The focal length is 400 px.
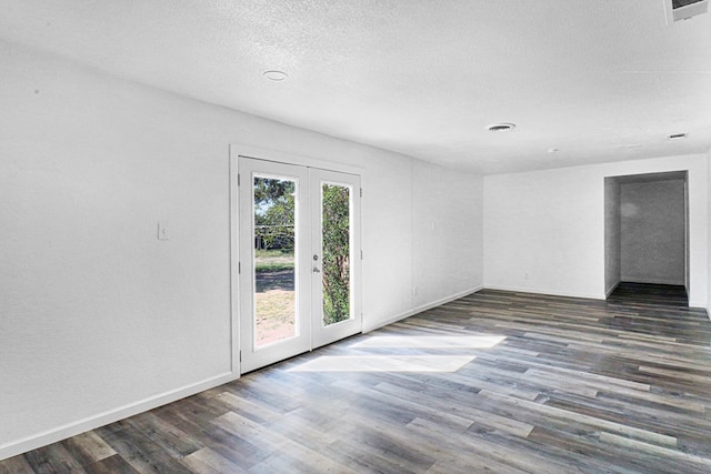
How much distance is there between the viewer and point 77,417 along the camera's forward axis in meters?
2.65

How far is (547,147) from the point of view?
5.45 metres

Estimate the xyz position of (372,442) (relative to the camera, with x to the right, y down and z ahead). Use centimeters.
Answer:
(11, 129, 253)

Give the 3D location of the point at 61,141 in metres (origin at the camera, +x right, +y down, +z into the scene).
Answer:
(-1.89, -0.61, 2.58)

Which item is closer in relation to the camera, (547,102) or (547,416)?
(547,416)

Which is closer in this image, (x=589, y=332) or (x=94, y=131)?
(x=94, y=131)

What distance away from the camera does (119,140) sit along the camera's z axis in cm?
286

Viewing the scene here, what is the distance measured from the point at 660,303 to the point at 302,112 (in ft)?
22.2

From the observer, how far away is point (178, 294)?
3.19 m

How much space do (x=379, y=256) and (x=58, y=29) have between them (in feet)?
13.2

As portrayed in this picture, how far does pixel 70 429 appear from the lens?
2611mm

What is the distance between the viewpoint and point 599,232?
7.18m

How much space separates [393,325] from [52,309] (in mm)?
3934

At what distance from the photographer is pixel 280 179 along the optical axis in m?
4.03

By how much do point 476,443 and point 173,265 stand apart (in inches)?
99.0

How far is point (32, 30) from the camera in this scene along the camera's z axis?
2.17 meters

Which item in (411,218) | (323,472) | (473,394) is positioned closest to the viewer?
(323,472)

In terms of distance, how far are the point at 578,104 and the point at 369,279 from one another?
9.87ft

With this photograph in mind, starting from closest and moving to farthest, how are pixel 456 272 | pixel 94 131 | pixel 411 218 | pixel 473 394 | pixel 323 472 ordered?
1. pixel 323 472
2. pixel 94 131
3. pixel 473 394
4. pixel 411 218
5. pixel 456 272

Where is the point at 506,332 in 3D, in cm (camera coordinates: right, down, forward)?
(190, 121, 507)

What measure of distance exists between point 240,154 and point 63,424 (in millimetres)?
2368

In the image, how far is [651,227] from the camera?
8.91 metres

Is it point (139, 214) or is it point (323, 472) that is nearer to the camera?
point (323, 472)
